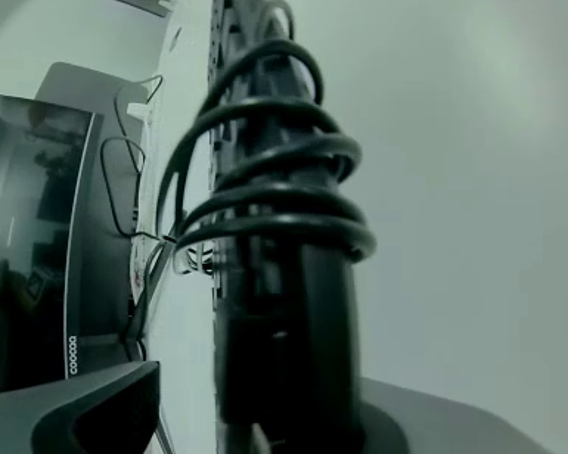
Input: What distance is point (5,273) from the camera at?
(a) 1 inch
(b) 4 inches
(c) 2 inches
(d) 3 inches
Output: b
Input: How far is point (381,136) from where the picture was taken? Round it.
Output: 4 inches
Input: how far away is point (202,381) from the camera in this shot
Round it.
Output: 6 inches
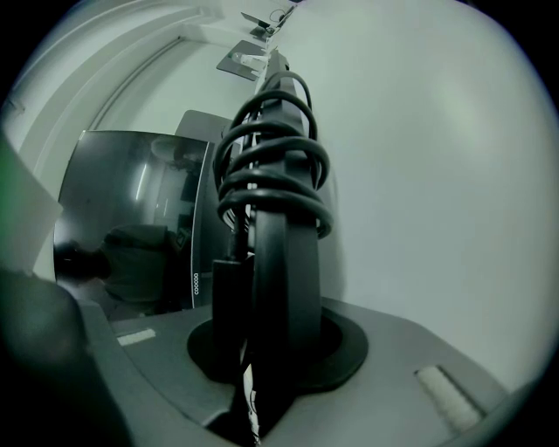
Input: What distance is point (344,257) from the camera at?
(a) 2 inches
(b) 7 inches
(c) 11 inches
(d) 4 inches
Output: d
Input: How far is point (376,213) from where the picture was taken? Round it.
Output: 3 inches
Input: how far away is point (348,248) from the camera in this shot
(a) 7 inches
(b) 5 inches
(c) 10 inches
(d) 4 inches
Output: d
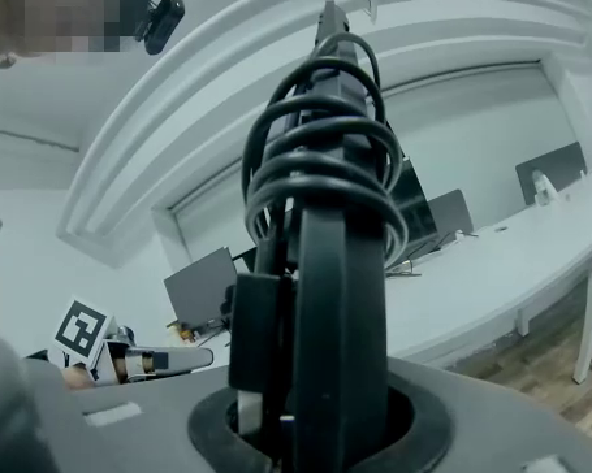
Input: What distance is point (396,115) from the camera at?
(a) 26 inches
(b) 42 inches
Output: b
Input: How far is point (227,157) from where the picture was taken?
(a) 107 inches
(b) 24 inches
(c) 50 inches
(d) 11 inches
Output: c
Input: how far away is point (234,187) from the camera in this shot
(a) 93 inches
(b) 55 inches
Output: b
